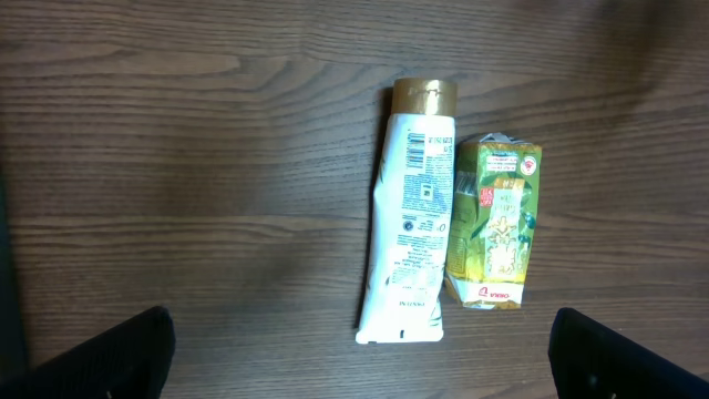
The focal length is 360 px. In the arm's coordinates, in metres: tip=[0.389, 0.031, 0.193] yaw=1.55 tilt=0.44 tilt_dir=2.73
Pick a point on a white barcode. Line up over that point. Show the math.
White barcode: pixel (417, 139)
Where the gripper would land: (311, 229)
Gap right in the picture ≈ 0.072 m
Gap up in the picture ≈ 0.070 m
Picture right, in the arm's axes = (cos(yaw), sin(yaw)) = (cos(1.55), sin(1.55)) = (0.021, 1.000)
Picture up, in the arm's axes = (-sin(yaw), cos(yaw)) = (-1.000, 0.021)
Move = gap right * picture right + gap up * picture up = 0.072 * (0.021, 1.000) + 0.070 * (-1.000, 0.021) = (-0.068, 0.073) m
New position = tip + move = (0.389, 0.031) + (-0.068, 0.073) = (0.321, 0.104) m
Distance to move = sqrt((-0.068)^2 + 0.073^2) = 0.100 m
Lined up to begin with (within 0.02 m)? 0.100 >= 0.02, so no
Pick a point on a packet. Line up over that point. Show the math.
Packet: pixel (495, 197)
Where the gripper would land: (311, 229)
Gap right in the picture ≈ 0.128 m
Gap up in the picture ≈ 0.028 m
Picture right, in the arm's axes = (cos(yaw), sin(yaw)) = (cos(1.55), sin(1.55)) = (0.021, 1.000)
Picture up, in the arm's axes = (-sin(yaw), cos(yaw)) = (-1.000, 0.021)
Move = gap right * picture right + gap up * picture up = 0.128 * (0.021, 1.000) + 0.028 * (-1.000, 0.021) = (-0.025, 0.129) m
New position = tip + move = (0.389, 0.031) + (-0.025, 0.129) = (0.364, 0.160) m
Distance to move = sqrt((-0.025)^2 + 0.129^2) = 0.131 m
Lined up to begin with (within 0.02 m)? 0.131 >= 0.02, so no
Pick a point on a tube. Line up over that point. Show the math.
Tube: pixel (400, 319)
Where the gripper would land: (311, 229)
Gap right in the picture ≈ 0.068 m
Gap up in the picture ≈ -0.071 m
Picture right, in the arm's axes = (cos(yaw), sin(yaw)) = (cos(1.55), sin(1.55)) = (0.021, 1.000)
Picture up, in the arm's axes = (-sin(yaw), cos(yaw)) = (-1.000, 0.021)
Move = gap right * picture right + gap up * picture up = 0.068 * (0.021, 1.000) + (-0.071) * (-1.000, 0.021) = (0.072, 0.067) m
New position = tip + move = (0.389, 0.031) + (0.072, 0.067) = (0.461, 0.098) m
Distance to move = sqrt(0.072^2 + 0.067^2) = 0.098 m
Lined up to begin with (within 0.02 m)? 0.098 >= 0.02, so no
